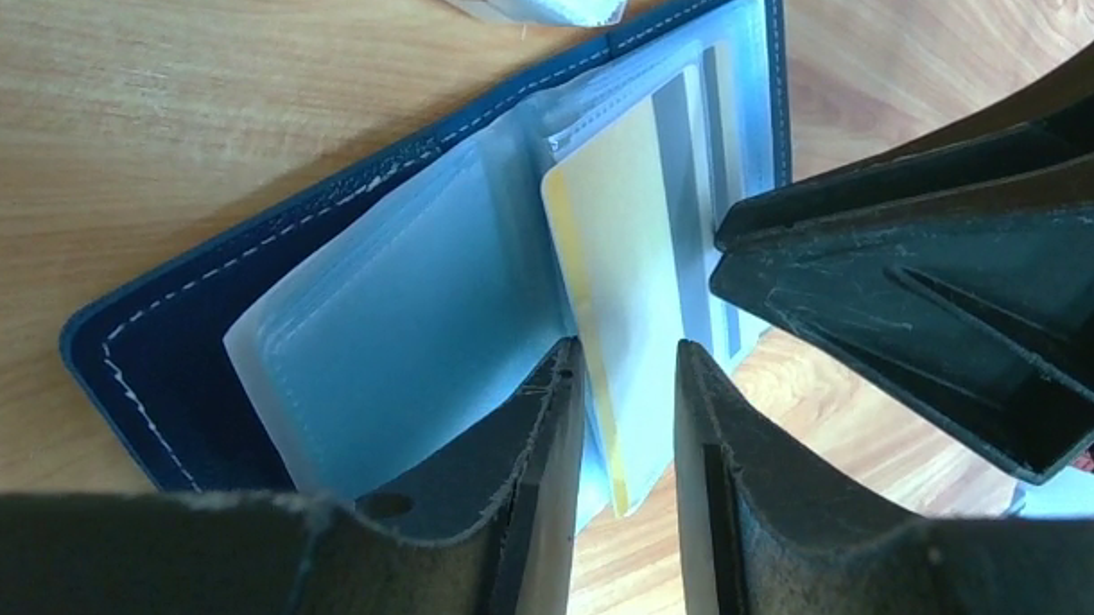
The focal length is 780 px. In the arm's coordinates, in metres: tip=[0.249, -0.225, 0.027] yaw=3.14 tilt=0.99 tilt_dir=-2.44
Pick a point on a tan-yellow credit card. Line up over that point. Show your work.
Tan-yellow credit card: at (614, 237)
Spot straight below the gripper: (600, 344)
Gap right in the picture ≈ 0.004 m
Gap up in the picture ≈ 0.021 m
Picture right, in the arm's axes = (cos(yaw), sin(yaw)) = (cos(3.14), sin(3.14)) = (-1.000, 0.002)
Picture up, in the arm's axes = (-sin(yaw), cos(yaw)) = (-0.002, -1.000)
Move = gap right × picture right + gap up × picture up = 0.004 × (-1.000, 0.002) + 0.021 × (-0.002, -1.000) = (-0.004, -0.021) m
Target = tip + move = (0.249, -0.225) + (-0.004, -0.021) = (0.245, -0.246) m
Distance to move = √((-0.004)² + (-0.021)²) = 0.021 m
Lined up before moving (within 0.02 m)? 0.021 ≥ 0.02, so no
